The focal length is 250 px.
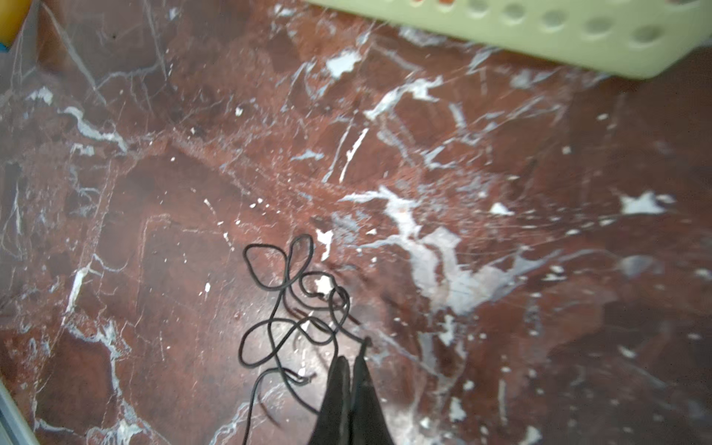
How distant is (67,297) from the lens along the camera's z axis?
212mm

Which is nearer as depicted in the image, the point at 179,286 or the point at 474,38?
the point at 474,38

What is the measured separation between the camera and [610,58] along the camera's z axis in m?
0.101

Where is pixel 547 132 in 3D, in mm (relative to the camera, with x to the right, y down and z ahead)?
(92, -39, 114)

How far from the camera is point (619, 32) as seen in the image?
91 millimetres

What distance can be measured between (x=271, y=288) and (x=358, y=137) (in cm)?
9.8

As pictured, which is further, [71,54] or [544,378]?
[71,54]

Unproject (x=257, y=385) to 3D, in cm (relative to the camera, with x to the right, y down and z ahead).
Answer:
(-5.1, 8.7, 14.5)

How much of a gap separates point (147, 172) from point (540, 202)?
0.856 feet

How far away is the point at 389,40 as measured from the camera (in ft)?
0.477

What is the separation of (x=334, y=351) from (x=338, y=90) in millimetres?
141

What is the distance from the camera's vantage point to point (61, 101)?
0.834 feet

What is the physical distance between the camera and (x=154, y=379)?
17.1 cm

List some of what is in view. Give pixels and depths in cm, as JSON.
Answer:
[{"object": "glossy red-brown marble desk", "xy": [173, 270], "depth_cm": 17.7}]

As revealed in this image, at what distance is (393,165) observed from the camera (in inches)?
5.34

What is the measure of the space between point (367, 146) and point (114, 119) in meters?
0.235

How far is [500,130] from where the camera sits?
12.1 cm

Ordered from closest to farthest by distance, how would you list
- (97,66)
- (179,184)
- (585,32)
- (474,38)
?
(585,32) → (474,38) → (179,184) → (97,66)
